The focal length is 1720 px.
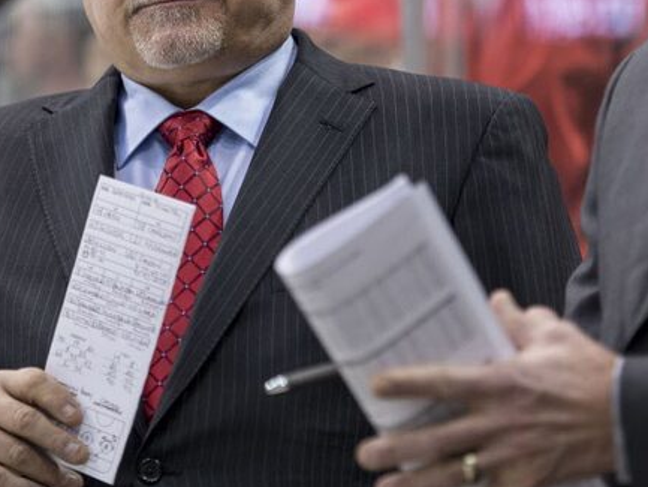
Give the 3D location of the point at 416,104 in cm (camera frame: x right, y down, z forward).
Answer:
(11, -16, 195)

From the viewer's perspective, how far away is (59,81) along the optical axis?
4041 millimetres

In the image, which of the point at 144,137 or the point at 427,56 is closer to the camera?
the point at 144,137

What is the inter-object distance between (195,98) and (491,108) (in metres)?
0.34

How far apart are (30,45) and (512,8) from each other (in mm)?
1880

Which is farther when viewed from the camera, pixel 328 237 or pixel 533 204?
pixel 533 204

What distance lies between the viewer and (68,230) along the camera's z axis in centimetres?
192

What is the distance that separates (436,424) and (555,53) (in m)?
1.53

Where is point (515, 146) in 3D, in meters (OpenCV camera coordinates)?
(0.21, -0.11, 1.92)

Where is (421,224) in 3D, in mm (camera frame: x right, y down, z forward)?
(70, -14, 1242)

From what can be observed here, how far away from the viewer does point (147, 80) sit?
1.99 metres

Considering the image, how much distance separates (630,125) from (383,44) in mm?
1459

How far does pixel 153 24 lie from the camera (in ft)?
6.31

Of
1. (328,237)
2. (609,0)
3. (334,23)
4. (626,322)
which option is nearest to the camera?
(328,237)

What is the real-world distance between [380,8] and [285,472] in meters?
1.39

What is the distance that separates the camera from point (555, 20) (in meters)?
2.72

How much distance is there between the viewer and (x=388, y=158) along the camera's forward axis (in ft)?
6.27

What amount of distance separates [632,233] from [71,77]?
8.81 feet

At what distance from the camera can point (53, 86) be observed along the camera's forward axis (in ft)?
13.4

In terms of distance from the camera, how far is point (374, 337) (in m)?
1.25

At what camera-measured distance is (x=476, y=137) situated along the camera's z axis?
6.27 ft

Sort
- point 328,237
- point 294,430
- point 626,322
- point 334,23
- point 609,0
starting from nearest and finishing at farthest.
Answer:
point 328,237
point 626,322
point 294,430
point 609,0
point 334,23
